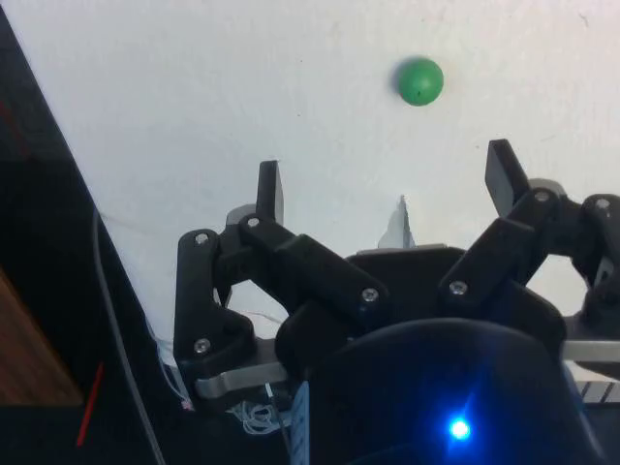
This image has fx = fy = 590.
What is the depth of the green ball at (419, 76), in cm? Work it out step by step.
Real size ~ 4.1 cm
Opposite edges: (417, 59), (423, 104)
Size in pixels = sqrt((423 - 417)**2 + (104 - 59)**2) = 45 px
Distance from the camera = focal length * real size / size in pixels = 590 * 4.1 / 45 = 53.8 cm
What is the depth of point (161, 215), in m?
0.73
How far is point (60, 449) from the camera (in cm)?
110.9
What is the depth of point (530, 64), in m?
0.57
